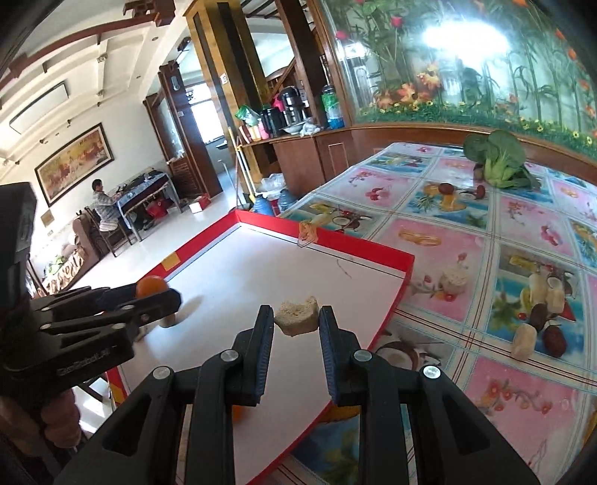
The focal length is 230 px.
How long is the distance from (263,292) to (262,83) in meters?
2.211

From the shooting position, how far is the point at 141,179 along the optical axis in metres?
3.216

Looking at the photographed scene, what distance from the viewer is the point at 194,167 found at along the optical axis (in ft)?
10.432

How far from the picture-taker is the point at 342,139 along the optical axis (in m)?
1.305

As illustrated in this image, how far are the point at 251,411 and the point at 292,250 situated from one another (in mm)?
179

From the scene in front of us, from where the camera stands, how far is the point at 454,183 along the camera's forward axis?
0.316 meters

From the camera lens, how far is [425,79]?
79.7cm

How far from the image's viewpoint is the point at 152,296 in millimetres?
132

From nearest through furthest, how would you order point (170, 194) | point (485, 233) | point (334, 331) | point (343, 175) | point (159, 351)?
point (334, 331), point (159, 351), point (485, 233), point (343, 175), point (170, 194)

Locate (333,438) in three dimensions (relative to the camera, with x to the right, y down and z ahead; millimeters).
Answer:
(23, 114, 105)

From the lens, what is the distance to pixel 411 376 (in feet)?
0.216

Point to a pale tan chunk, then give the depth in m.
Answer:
(297,318), 0.117 m

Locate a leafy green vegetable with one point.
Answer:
[498, 159]

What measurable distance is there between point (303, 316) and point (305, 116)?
173.4cm

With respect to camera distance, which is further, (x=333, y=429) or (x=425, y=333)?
(x=425, y=333)

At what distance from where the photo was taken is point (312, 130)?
51.33 inches

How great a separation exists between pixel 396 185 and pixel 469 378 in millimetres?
326

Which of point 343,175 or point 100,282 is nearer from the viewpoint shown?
point 343,175

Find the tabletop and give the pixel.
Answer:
(522, 402)

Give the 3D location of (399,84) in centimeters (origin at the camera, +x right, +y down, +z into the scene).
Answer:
(56.9, -92.5, 92.0)
